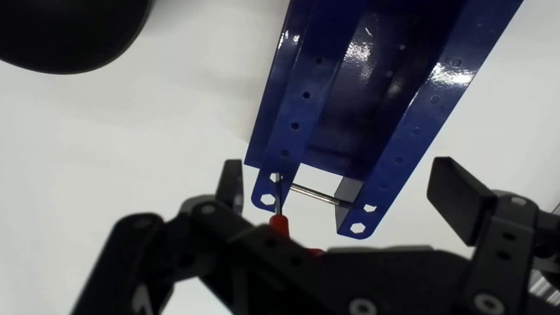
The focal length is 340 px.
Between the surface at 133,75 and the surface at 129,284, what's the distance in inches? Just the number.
11.1
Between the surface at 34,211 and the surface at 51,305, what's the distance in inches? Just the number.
7.8
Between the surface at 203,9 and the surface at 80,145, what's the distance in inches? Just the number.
8.1
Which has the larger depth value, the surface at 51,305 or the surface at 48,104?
surface at 51,305
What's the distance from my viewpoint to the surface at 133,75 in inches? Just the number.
12.6
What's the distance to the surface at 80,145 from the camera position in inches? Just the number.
14.6
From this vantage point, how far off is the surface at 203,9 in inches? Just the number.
11.3
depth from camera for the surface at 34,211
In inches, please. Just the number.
17.0
